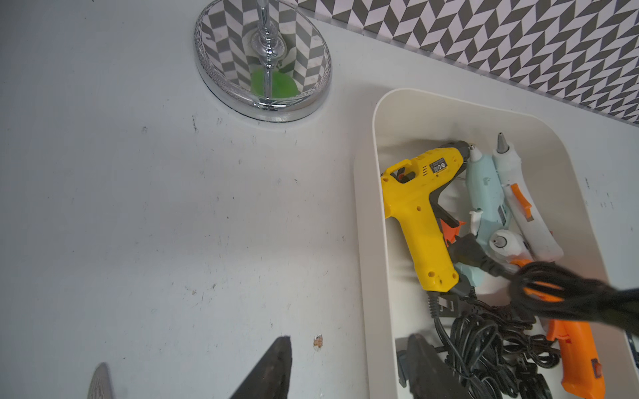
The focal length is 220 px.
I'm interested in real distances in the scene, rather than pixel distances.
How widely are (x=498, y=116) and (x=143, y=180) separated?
37.7cm

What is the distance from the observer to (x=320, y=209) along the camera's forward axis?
0.242 m

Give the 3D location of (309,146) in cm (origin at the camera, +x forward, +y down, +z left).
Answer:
(26.0, -6.4, 2.2)

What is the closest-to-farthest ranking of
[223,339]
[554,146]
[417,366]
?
[417,366]
[223,339]
[554,146]

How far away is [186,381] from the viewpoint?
17.3 cm

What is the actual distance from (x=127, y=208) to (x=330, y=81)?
248 millimetres

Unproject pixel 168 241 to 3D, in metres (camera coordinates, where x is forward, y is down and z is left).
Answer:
(0.195, 0.030, 0.139)

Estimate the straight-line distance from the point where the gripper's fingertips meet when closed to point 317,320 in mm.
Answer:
127

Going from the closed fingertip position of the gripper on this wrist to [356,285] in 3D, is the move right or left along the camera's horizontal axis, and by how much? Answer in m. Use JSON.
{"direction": "right", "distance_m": 0.029}

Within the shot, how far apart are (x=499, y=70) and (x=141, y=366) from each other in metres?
0.643

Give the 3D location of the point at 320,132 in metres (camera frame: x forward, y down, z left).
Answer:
(0.269, -0.082, 0.009)

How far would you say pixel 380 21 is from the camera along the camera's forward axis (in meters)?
0.351

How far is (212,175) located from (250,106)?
0.269ft

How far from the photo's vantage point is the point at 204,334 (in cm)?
18.4

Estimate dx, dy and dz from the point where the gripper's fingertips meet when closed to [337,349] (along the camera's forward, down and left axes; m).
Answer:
(0.114, 0.076, -0.008)

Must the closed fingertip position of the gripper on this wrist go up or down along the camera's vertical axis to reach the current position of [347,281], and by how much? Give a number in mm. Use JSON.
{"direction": "down", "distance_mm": 23}

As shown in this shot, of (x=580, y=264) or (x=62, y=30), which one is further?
(x=580, y=264)

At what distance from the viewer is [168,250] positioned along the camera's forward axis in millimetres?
193

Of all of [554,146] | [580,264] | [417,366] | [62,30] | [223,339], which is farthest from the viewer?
[554,146]

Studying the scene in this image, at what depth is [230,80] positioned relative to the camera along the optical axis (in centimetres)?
23.6

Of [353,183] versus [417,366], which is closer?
[417,366]

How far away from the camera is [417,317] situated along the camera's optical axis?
0.781 ft

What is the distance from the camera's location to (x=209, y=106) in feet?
0.785

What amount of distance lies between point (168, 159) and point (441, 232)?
27.1cm

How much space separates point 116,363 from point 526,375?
1.197 ft

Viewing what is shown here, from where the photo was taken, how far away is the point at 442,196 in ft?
0.951
